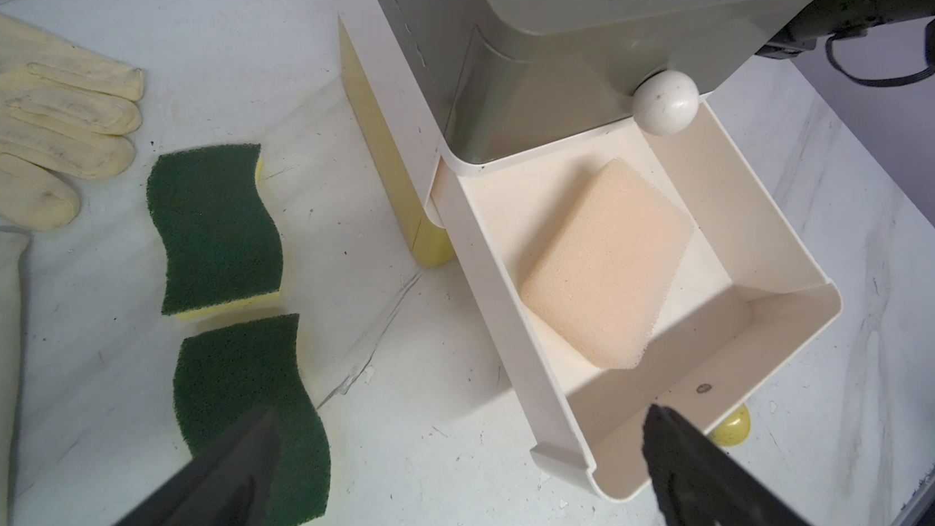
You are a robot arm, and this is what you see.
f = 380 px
To centre the yellow knob in the shot, which way should the camera pan, left or right?
[A] left
[B] right
-> [B] right
Which side of the photo is the yellow knob not on, right or left?
[A] right
[B] left
-> [B] left
If someone crossed the sponge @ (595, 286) over to the gripper's opposite side, would it move left or right as seen by the camera?
[A] right
[B] left
-> [B] left
